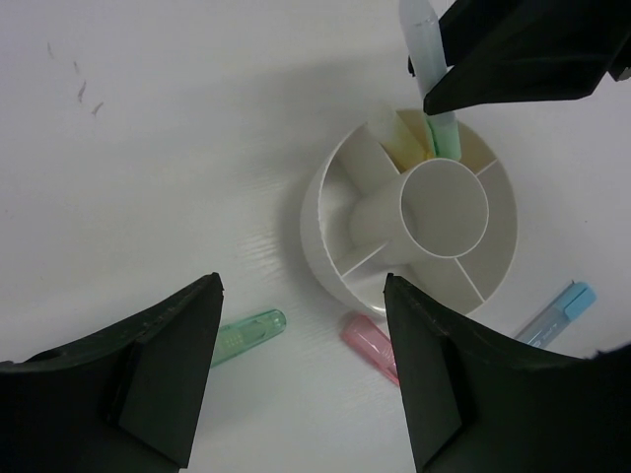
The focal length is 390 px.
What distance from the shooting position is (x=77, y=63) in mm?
304

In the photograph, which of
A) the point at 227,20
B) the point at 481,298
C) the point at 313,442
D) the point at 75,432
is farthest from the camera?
the point at 227,20

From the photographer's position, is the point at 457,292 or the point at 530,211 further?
the point at 530,211

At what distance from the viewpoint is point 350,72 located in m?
0.360

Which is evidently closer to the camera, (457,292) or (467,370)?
(467,370)

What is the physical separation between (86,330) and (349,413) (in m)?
0.218

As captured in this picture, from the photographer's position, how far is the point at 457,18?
0.188m

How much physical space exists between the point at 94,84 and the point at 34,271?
0.501ft

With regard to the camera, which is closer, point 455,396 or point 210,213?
point 455,396

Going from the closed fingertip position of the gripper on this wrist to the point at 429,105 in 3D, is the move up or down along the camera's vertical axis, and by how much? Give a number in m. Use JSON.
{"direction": "up", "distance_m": 0.085}

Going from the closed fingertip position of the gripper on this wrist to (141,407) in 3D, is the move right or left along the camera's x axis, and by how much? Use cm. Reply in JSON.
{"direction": "left", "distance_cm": 3.3}

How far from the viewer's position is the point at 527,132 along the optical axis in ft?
1.313

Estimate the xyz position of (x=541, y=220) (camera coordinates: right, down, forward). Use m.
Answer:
(0.228, -0.017, 0.392)

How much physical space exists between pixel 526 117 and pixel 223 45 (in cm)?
31.2

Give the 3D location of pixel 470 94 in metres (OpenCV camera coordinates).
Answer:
(0.075, -0.071, 0.190)

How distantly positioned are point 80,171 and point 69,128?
0.035m

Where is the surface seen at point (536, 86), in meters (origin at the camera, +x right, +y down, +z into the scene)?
(0.108, -0.075, 0.190)

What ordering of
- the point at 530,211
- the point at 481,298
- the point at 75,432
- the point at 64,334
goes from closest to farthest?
the point at 75,432
the point at 481,298
the point at 64,334
the point at 530,211

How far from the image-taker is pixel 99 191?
0.978 feet

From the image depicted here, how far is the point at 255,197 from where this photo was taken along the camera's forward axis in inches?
12.85

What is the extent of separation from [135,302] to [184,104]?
0.541 ft

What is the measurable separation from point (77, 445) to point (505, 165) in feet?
1.348

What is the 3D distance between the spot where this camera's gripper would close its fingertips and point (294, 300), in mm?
179

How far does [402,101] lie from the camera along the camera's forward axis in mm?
369

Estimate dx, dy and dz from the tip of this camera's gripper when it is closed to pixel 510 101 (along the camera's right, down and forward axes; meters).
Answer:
(0.105, -0.088, 0.047)

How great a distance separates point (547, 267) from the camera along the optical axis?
15.27 inches

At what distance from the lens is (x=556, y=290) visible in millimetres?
387
